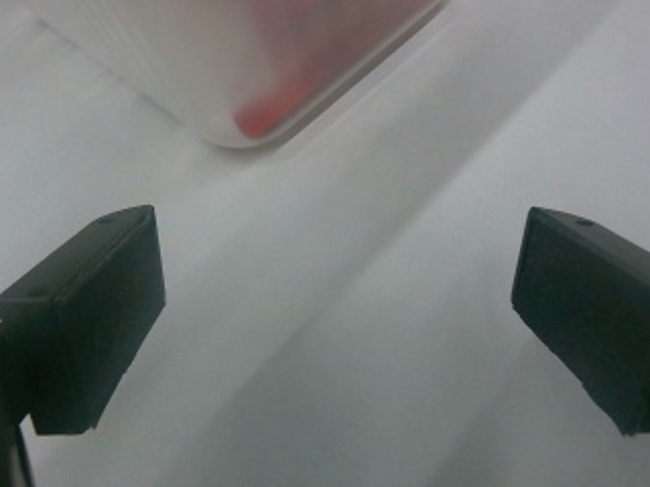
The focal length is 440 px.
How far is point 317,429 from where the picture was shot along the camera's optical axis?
0.109 m

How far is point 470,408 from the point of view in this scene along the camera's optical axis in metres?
0.106

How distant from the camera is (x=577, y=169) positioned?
0.137m

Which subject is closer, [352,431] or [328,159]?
[352,431]

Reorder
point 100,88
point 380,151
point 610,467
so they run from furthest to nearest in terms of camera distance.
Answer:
point 100,88
point 380,151
point 610,467

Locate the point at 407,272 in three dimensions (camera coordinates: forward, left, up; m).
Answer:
(0.128, -0.024, -0.008)

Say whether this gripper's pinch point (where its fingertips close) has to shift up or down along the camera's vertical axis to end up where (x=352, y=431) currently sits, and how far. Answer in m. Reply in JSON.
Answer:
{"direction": "down", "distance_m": 0.051}

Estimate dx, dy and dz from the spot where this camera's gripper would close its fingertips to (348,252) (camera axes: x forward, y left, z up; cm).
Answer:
(2.8, -0.6, -0.7)

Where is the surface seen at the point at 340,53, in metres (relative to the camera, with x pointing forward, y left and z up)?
(0.159, -0.005, 0.069)

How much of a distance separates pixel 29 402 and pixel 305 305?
7.4 centimetres

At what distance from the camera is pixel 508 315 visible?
117mm

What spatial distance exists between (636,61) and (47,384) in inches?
7.75

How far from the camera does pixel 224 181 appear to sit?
161 millimetres

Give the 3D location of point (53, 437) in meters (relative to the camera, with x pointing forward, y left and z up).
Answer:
(0.118, 0.075, -0.054)

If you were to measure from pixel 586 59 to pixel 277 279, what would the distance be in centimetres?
13.7

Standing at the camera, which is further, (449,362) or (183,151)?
(183,151)

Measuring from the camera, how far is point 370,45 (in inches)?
6.63

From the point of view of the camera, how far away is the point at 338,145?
0.160 metres

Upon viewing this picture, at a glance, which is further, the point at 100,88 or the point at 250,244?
the point at 100,88

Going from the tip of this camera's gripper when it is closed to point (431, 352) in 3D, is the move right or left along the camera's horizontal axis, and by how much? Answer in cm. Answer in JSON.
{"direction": "right", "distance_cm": 2.6}

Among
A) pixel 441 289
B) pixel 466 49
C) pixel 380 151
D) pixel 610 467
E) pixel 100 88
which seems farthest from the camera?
pixel 100 88

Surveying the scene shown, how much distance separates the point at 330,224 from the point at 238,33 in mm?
63

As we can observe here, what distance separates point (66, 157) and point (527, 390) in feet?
0.629

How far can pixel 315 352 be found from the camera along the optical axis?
12.0cm

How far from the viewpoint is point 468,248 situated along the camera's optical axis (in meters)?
0.129

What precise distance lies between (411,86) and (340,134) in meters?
0.035

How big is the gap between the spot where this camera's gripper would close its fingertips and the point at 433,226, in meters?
0.042
